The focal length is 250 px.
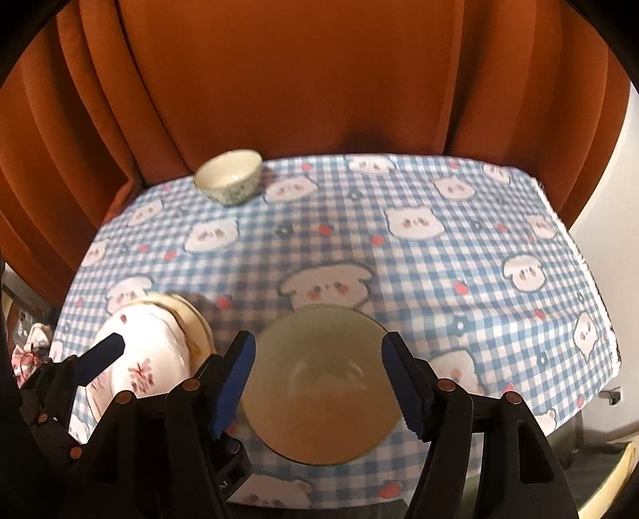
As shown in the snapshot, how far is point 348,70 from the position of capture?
0.33m

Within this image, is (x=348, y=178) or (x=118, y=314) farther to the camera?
(x=348, y=178)

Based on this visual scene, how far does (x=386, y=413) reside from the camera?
15.1cm

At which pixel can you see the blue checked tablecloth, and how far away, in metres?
(439, 279), 0.308 metres

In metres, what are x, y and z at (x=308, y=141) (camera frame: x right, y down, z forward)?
(-0.019, -0.278, 0.462)

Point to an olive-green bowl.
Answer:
(319, 383)

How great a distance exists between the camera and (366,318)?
0.19m

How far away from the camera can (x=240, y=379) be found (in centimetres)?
9.2

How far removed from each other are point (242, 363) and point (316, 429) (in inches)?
3.95

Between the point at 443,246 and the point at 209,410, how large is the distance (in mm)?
369

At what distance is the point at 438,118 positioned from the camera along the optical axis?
1.284ft

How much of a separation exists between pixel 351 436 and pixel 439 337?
0.17m

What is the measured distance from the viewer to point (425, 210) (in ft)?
1.27

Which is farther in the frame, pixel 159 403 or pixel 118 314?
pixel 118 314

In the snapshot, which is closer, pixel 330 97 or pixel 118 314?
pixel 118 314

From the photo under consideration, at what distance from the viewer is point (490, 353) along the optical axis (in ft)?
0.80

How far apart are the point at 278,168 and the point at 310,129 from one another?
0.11m

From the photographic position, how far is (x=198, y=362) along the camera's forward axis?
0.21 m

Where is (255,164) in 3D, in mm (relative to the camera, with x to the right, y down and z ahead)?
(-111, -193, 394)

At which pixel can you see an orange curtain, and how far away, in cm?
(319,80), 34.5 cm
